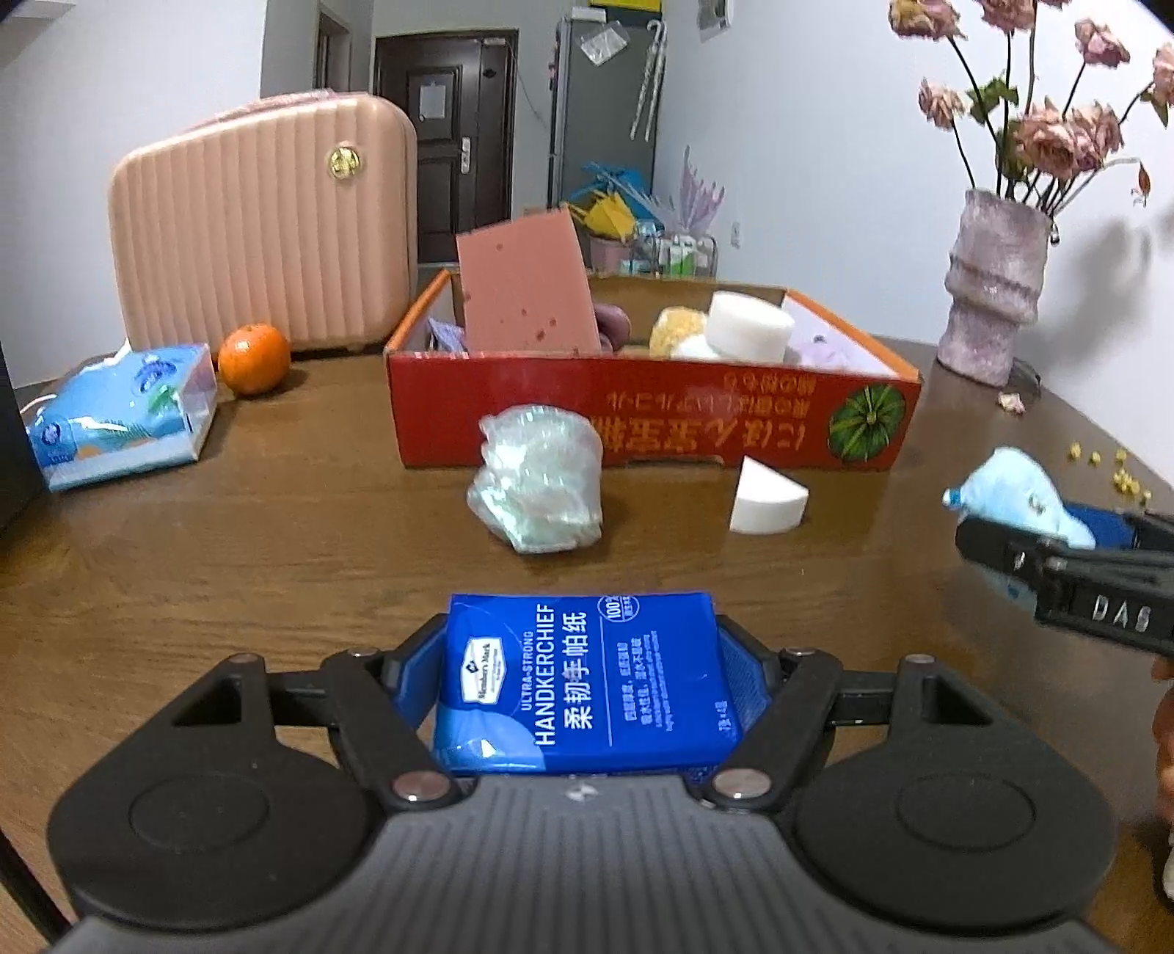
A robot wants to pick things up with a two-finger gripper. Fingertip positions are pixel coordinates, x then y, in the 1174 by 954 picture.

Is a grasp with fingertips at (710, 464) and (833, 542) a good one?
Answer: No

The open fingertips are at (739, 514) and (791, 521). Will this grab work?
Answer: No

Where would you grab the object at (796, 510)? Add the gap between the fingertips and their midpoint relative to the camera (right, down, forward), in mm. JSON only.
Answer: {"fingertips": [[699, 510], [825, 519]], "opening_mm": 73, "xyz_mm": [96, 13, 283]}

